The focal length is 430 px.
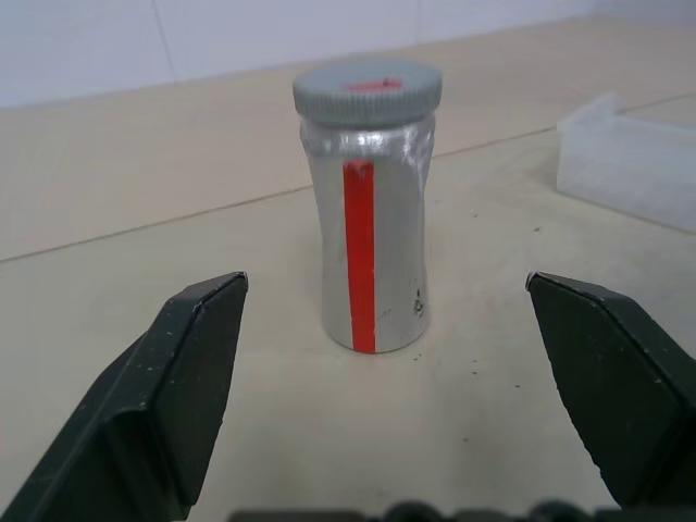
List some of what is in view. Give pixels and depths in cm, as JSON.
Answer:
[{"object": "grey lid", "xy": [369, 88], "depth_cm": 13.0}]

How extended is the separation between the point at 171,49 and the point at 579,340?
0.669 m

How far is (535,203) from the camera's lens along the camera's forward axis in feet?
0.928

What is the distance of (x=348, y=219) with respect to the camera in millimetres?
154

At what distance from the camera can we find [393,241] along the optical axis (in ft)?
0.524

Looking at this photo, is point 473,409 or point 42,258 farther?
point 42,258

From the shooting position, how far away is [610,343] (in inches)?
2.87

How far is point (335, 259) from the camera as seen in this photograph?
16.9 centimetres

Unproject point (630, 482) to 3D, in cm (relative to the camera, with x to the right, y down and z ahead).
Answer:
(4.6, 3.6, 6.8)

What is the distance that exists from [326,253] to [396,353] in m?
0.054

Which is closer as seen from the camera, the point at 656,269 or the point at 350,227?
the point at 350,227

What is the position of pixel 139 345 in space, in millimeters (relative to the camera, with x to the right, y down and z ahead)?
(-33, 13, 67)

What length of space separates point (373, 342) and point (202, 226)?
15.6 centimetres

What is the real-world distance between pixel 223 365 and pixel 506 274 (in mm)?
178

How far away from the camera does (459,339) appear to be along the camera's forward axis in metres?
0.190

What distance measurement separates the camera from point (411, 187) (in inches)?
5.91

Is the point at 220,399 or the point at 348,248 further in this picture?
the point at 348,248

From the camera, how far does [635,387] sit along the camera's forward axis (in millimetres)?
67
